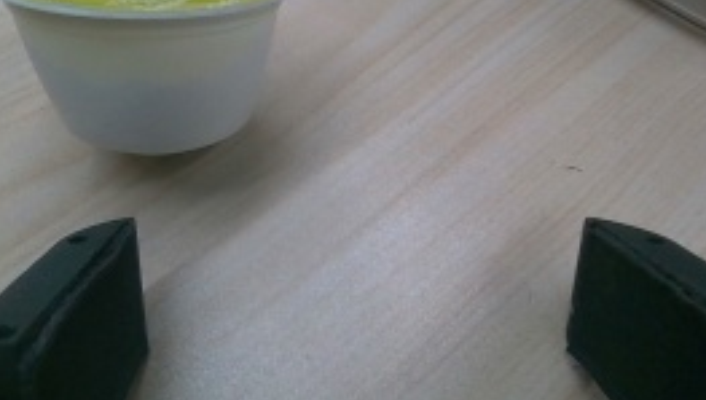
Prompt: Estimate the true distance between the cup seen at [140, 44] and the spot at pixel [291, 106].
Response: about 0.048 meters

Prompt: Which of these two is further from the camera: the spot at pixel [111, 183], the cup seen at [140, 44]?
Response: the spot at pixel [111, 183]

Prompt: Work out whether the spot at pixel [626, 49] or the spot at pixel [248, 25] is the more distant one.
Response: the spot at pixel [626, 49]

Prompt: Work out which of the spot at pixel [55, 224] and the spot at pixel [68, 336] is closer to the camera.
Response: the spot at pixel [68, 336]

